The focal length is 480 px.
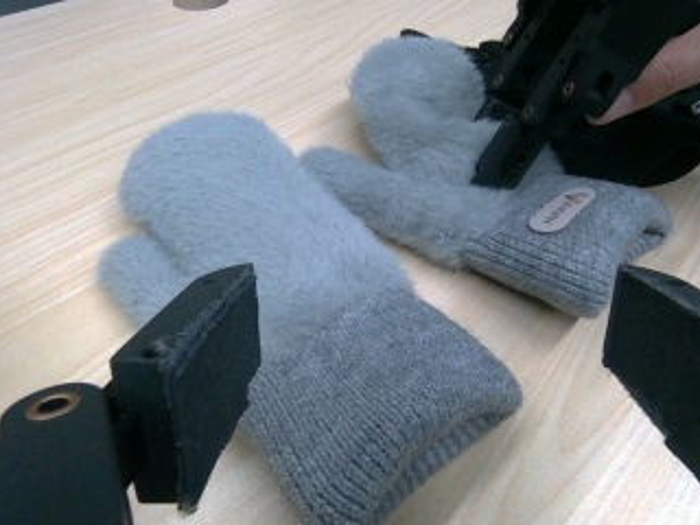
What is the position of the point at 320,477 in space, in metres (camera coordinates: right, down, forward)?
(-0.008, 0.059, 0.132)

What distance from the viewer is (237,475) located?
0.17m

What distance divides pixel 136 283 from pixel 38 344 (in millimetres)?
44

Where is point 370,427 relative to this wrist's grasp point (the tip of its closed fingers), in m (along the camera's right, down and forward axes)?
(-0.013, 0.041, 0.027)

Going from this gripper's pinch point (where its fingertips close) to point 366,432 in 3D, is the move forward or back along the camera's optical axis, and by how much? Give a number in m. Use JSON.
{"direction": "forward", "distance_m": 0.026}

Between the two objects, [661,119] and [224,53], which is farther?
[224,53]

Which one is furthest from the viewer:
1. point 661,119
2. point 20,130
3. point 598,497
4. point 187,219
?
point 20,130

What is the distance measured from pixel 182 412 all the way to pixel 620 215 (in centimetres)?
18.6

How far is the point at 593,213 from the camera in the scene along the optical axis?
0.627 ft

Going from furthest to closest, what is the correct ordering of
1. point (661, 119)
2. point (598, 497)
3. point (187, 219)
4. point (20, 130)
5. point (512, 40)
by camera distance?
1. point (20, 130)
2. point (661, 119)
3. point (512, 40)
4. point (187, 219)
5. point (598, 497)

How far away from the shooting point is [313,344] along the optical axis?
16.6cm

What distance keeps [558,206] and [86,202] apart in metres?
0.24

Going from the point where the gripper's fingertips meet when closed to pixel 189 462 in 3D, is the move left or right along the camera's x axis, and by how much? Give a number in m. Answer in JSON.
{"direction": "left", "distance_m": 0.043}

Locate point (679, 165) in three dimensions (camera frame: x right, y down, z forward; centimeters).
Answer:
(18.8, -5.6, 25.4)

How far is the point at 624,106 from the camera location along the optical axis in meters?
0.19

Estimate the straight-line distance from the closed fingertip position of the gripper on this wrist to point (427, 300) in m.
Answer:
0.10

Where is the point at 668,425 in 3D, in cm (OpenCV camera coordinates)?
(5.5, 2.8, 7.7)

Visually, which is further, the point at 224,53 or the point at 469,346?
the point at 224,53

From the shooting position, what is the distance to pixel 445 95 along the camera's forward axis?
260 mm

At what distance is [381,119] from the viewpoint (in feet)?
0.83

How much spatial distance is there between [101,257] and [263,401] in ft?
0.42

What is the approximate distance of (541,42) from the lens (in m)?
0.22

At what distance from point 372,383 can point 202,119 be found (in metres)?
0.17

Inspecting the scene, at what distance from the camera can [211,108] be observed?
32.3cm

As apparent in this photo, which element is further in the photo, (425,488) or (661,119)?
(661,119)

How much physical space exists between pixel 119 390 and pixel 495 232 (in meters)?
0.17

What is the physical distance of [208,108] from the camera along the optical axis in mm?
323
